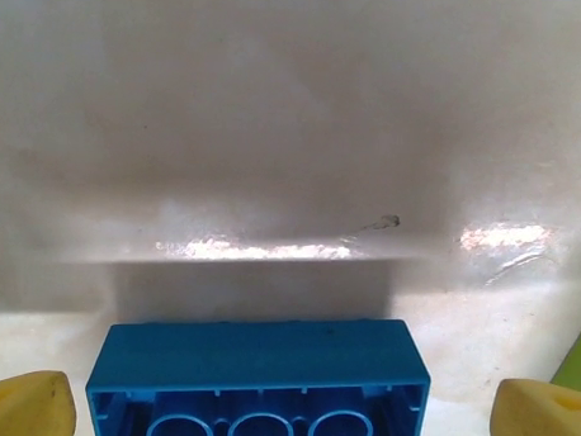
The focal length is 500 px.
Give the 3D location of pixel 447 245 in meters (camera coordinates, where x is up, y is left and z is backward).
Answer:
(-0.006, -0.034, -0.108)

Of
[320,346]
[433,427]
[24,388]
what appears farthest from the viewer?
[433,427]

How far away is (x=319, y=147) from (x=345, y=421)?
0.183 ft

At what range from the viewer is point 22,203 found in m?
0.097

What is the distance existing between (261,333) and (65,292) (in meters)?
0.044

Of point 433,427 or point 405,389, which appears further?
point 433,427

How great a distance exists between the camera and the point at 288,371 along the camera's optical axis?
95 mm

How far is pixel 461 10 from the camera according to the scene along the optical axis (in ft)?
0.288

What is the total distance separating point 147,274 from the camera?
10.6cm

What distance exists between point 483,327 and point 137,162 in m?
0.087

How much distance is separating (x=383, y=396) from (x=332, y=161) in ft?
0.166

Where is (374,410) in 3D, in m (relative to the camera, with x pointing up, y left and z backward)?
(-0.041, -0.018, -0.106)

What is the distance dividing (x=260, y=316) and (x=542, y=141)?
0.227 feet

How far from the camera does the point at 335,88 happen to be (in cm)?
9.2

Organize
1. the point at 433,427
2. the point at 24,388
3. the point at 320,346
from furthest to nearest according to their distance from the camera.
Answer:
the point at 433,427
the point at 320,346
the point at 24,388

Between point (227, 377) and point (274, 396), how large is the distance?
11mm

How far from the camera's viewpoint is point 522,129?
0.098m

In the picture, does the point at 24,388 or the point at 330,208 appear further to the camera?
the point at 330,208

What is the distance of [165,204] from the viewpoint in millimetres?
99

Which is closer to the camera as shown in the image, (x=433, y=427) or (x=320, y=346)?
(x=320, y=346)

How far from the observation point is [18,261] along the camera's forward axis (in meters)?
0.103

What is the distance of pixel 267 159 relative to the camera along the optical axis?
0.097 metres

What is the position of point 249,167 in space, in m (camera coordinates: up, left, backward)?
(0.010, 0.008, -0.098)
